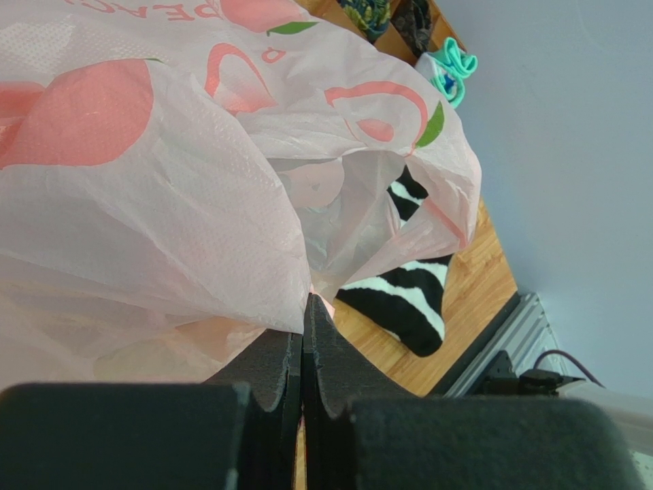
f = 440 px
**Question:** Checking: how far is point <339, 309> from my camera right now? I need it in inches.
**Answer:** 21.2 inches

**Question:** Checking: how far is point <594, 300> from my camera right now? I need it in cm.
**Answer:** 83.7 centimetres

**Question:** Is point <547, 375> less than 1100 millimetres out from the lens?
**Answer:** Yes

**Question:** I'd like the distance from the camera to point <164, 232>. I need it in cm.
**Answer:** 10.7 centimetres

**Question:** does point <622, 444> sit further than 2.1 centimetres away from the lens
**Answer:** Yes

